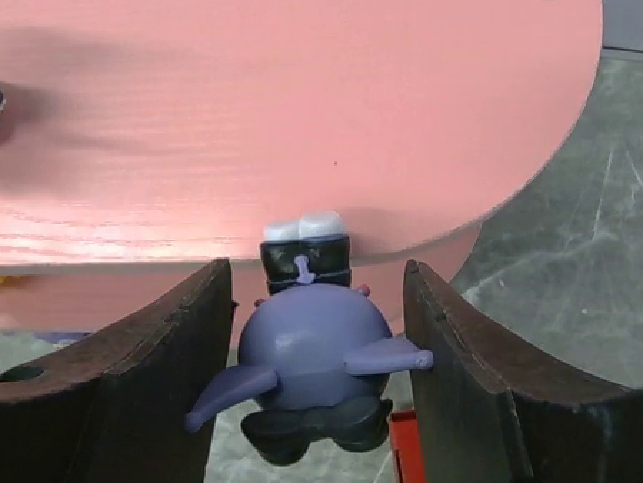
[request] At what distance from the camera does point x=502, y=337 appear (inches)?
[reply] around 3.6 inches
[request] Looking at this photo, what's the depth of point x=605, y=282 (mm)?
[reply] around 510 millimeters
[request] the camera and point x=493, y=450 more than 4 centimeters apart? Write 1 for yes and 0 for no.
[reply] 1
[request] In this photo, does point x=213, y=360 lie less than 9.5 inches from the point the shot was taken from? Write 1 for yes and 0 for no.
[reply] 1
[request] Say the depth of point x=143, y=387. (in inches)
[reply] around 3.3 inches
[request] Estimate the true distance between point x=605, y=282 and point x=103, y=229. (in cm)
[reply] around 47.3 centimeters
